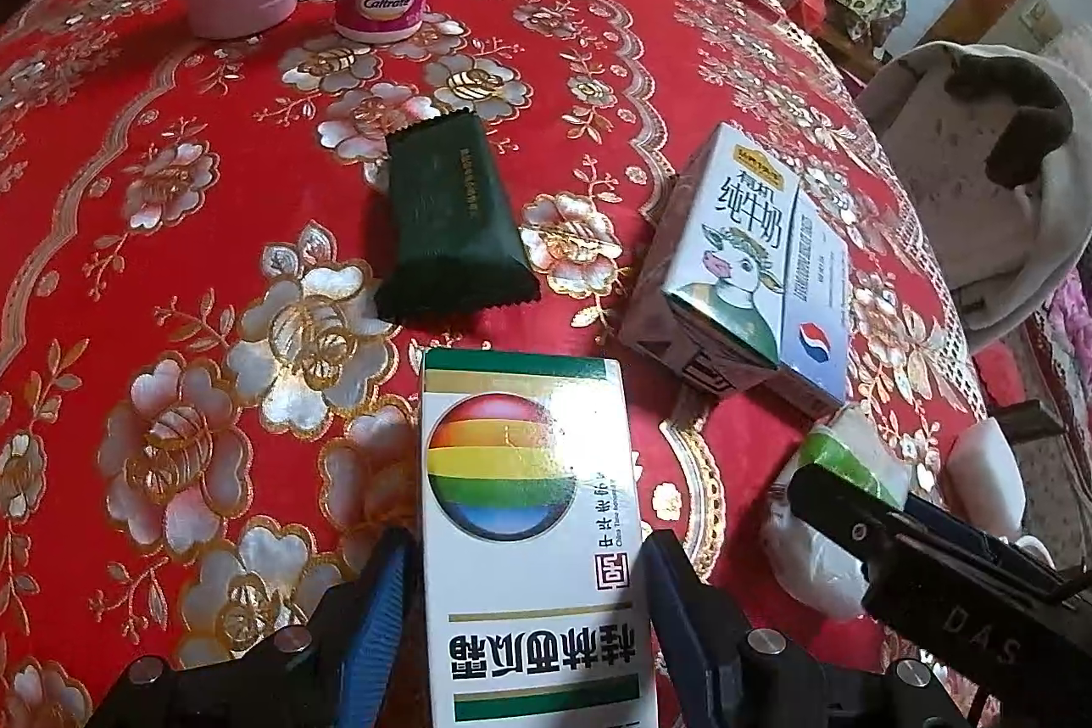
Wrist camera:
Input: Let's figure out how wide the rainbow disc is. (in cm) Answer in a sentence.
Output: The real width of the rainbow disc is roughly 3.0 cm.
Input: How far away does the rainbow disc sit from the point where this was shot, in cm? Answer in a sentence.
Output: The rainbow disc sits 11.2 cm from the camera.
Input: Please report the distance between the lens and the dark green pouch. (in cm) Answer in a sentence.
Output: By my estimate, the dark green pouch is 14.9 cm from the camera.
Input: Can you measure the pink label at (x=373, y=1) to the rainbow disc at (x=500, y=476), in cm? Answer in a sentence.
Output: As the crow flies, the pink label at (x=373, y=1) to the rainbow disc at (x=500, y=476) is 24.2 cm.
